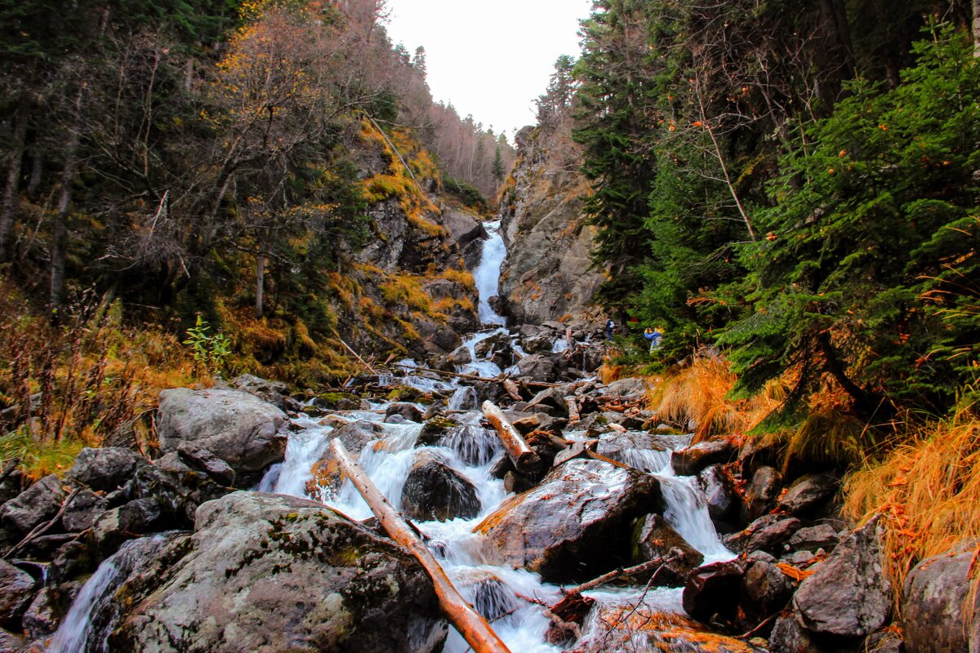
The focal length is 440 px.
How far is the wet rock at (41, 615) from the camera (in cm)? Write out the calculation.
Endpoints: (44, 586), (44, 637)
Physical size ≈ 34.5 cm
Size in the image = 637 - 586 = 51 px
Depth = focal length × physical size / size in the image = 440 × 34.5 / 51 = 297.6 cm
